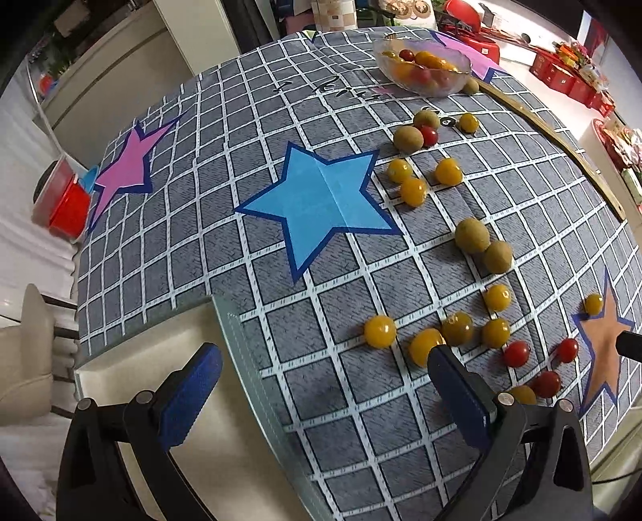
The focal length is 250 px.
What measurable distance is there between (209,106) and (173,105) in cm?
10.4

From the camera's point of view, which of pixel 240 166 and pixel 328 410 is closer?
pixel 328 410

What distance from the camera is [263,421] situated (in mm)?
121

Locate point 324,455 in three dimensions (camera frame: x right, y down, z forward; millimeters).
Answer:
(1, 124, 135)

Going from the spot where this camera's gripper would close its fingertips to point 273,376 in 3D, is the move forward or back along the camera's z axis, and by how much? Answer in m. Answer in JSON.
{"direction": "forward", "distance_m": 0.026}

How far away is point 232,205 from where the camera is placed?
0.203m

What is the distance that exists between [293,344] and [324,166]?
0.488 ft

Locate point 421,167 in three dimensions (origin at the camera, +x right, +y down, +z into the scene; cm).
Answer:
(8.6, -9.3, 19.0)

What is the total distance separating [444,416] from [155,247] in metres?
0.287

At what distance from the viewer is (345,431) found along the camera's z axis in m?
0.139

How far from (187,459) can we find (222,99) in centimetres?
42.7

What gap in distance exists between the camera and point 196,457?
137mm

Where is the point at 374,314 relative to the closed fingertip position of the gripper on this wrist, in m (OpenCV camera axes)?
(0.034, -0.008, 0.031)

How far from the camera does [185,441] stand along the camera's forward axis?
14.2 centimetres

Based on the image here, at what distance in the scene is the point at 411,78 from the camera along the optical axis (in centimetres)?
19.7

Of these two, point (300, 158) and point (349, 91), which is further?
point (349, 91)

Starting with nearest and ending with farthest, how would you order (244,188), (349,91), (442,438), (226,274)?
(442,438) → (226,274) → (244,188) → (349,91)

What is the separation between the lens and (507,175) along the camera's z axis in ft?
0.585

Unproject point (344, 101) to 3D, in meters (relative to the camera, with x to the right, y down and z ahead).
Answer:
(0.023, -0.193, 0.228)

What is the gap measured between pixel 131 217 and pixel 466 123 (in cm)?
38.9

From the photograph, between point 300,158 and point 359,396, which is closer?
point 359,396

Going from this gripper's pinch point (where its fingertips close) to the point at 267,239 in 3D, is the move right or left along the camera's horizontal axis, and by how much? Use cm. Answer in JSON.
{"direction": "left", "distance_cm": 4.3}

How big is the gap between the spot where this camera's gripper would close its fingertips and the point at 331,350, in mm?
31

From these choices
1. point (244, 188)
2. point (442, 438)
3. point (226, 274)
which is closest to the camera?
point (442, 438)

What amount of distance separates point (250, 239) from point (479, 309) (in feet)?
0.597

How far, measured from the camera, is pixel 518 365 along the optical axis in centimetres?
12.3

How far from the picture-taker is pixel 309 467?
0.133 meters
